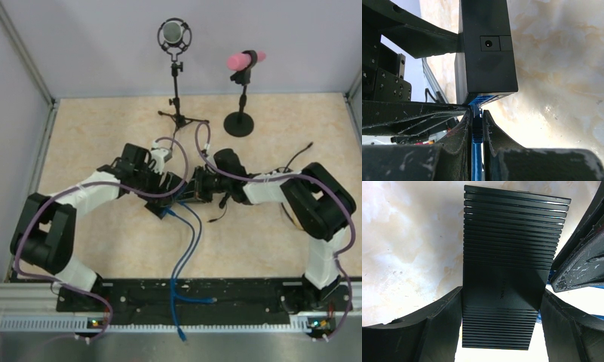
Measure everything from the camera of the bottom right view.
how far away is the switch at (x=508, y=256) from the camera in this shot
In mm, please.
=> 119 mm
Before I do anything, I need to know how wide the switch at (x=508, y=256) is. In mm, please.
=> 65 mm
